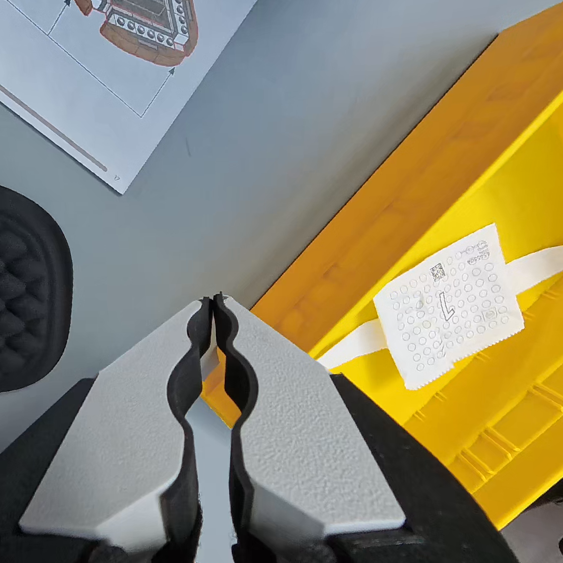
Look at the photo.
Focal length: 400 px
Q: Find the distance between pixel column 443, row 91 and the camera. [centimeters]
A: ~28.8 centimeters
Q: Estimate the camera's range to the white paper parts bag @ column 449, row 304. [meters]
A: ~0.318 meters
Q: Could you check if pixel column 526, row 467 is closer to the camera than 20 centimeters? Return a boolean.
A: false
